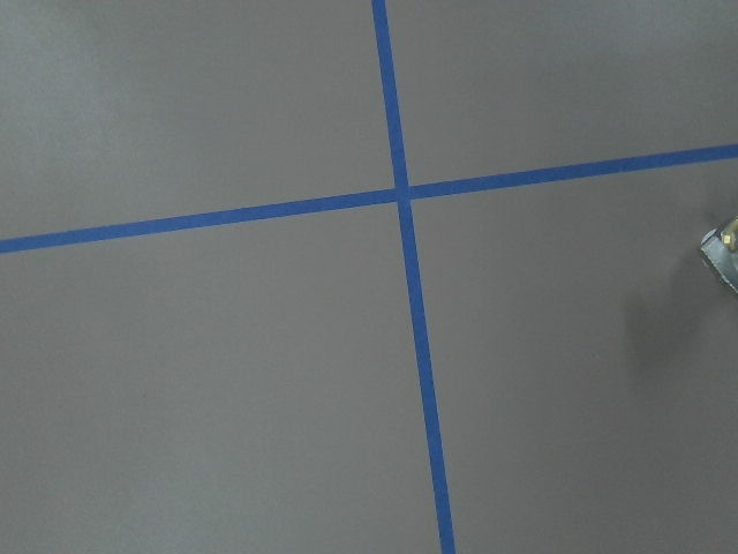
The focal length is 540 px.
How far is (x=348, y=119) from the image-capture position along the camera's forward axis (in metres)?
0.401

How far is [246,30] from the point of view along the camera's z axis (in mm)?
405

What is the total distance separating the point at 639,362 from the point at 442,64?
26.5cm

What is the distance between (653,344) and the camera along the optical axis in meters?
0.393

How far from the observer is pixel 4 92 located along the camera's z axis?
40.7cm

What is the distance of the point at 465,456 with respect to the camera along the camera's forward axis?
39.2cm

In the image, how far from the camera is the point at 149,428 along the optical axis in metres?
0.397

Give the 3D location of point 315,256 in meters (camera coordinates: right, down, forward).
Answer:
(-0.040, -0.017, 0.398)

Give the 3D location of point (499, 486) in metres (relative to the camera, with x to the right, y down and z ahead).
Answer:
(0.095, 0.151, 0.390)

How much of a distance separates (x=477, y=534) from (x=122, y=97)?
0.419 m

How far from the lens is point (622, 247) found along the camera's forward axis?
1.298 feet

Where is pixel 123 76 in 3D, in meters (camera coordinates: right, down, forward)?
(-0.186, -0.154, 0.406)

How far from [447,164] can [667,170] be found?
162mm

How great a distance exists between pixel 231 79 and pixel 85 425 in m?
0.281

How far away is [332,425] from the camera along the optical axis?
394 millimetres

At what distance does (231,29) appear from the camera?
40.5 centimetres

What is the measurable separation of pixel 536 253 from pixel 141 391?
0.311 m

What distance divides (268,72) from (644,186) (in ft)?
0.962
